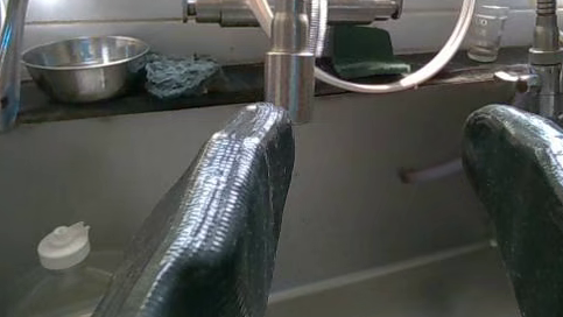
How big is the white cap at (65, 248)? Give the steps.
True size ≈ 2.7 cm
Edges: (60, 226), (69, 267)
Size in the image = √((69 - 60)² + (267 - 226)²) = 42 px
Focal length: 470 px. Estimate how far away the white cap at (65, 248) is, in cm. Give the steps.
Depth = focal length · true size / size in the image = 470 · 2.7 / 42 = 30.2 cm
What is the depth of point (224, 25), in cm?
37.4
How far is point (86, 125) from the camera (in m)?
0.335
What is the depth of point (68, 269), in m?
0.299
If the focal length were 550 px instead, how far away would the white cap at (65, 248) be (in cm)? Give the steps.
Depth = focal length · true size / size in the image = 550 · 2.7 / 42 = 35.4 cm
